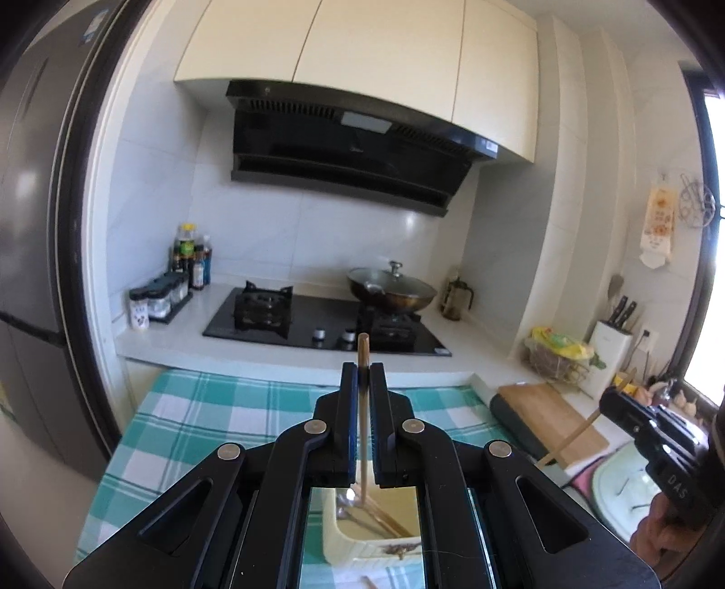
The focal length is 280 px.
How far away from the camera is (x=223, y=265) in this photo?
1077mm

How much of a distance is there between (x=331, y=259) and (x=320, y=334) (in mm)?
473

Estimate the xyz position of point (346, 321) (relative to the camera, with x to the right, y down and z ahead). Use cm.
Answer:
(-4.6, 7.2, 97.0)

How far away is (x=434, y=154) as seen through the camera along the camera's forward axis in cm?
91.2

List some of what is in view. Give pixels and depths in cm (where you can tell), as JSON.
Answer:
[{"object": "single wooden chopstick", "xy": [362, 398]}, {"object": "metal spoon", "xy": [347, 501], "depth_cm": 30.8}, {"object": "cream ribbed utensil box", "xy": [358, 551]}]

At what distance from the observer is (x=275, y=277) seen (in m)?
1.149

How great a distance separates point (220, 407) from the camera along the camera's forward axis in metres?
0.519

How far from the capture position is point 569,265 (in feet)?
2.784

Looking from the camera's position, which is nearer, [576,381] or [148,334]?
[148,334]

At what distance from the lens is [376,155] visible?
0.905 m

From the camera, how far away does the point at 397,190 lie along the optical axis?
103.9 cm

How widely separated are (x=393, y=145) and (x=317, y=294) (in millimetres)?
682

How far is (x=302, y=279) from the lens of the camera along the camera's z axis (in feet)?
3.864

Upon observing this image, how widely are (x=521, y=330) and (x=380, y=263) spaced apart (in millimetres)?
658

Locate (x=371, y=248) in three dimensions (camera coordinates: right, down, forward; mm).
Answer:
(48, -221, 1196)

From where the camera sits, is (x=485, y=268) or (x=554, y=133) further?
(x=485, y=268)

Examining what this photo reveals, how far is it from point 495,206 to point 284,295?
0.937m

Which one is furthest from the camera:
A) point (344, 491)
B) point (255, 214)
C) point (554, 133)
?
point (255, 214)
